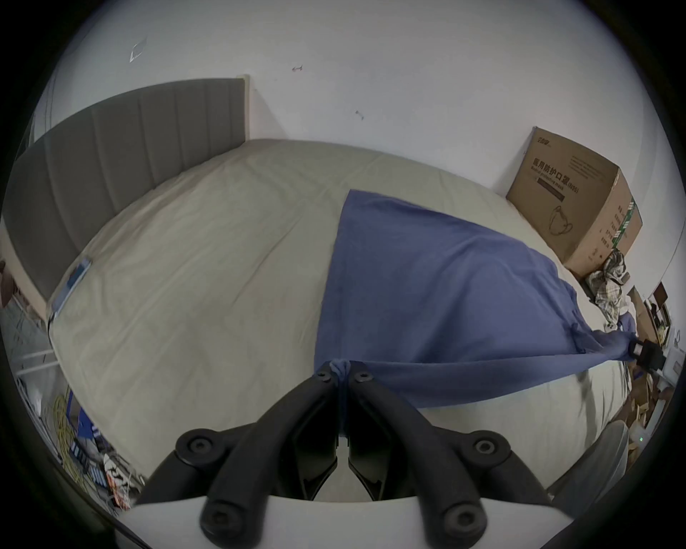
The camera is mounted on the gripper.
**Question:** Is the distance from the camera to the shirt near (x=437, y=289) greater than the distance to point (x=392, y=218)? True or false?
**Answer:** false

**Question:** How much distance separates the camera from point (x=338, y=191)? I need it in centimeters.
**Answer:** 44.5cm

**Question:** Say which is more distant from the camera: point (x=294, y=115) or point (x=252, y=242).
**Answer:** point (x=294, y=115)

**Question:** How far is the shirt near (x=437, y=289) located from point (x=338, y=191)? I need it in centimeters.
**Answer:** 31.9cm

